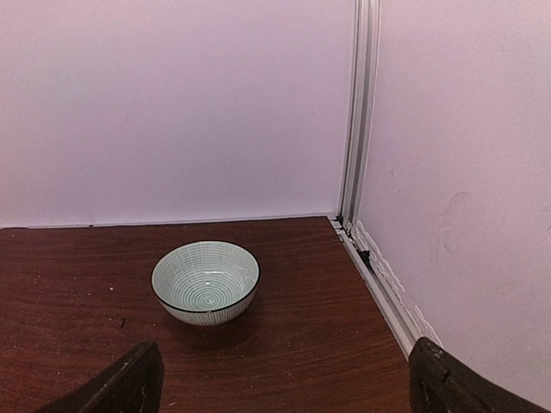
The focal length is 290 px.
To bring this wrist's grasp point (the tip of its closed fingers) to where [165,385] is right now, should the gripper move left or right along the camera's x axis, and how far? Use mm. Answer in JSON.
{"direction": "left", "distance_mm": 106}

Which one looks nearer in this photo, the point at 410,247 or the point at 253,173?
the point at 410,247

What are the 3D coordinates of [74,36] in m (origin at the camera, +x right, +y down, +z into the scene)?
(-0.331, -0.271, 0.334)

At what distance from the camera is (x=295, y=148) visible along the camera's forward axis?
479 mm

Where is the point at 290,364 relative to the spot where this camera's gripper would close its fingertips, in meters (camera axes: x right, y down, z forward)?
(0.009, 0.098, 0.159)

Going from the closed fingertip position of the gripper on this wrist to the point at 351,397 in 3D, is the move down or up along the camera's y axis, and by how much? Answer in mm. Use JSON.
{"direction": "down", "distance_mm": 117}

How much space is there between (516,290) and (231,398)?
0.876ft

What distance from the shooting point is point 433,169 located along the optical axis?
1.006 feet

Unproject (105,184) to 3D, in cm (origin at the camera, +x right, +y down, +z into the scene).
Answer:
(-30.7, -3.6, 45.1)

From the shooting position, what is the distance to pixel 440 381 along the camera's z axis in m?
0.07

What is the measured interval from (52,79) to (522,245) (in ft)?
2.15

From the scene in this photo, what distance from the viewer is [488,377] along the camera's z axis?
20.3 centimetres

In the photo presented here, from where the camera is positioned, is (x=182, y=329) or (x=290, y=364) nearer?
(x=290, y=364)

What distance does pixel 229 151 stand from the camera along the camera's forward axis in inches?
18.25

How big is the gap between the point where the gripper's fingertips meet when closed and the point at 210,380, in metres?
0.18

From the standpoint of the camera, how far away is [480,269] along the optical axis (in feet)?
0.77

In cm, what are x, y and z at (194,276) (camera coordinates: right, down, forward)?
(-9.6, 8.0, 31.1)

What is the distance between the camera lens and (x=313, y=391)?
0.22 metres

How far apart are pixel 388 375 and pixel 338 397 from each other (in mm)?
55

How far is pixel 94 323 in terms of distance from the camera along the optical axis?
0.27 metres

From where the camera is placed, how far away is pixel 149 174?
457 mm

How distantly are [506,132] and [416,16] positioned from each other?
0.20m

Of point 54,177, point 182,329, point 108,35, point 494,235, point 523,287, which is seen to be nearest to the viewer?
point 523,287

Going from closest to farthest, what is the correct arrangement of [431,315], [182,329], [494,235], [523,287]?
[523,287] → [494,235] → [182,329] → [431,315]

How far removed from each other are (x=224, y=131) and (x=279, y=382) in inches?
14.27

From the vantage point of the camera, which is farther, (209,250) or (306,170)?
(306,170)

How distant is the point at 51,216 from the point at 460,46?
0.70 metres
